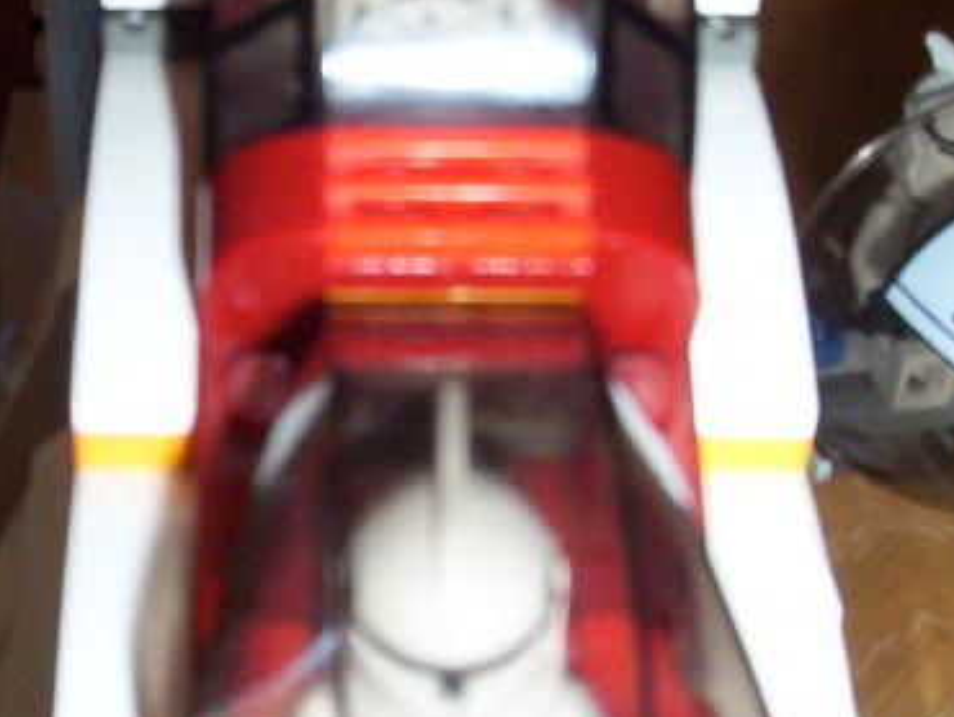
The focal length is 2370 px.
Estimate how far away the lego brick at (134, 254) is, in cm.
16.4
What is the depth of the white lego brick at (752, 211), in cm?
16.6
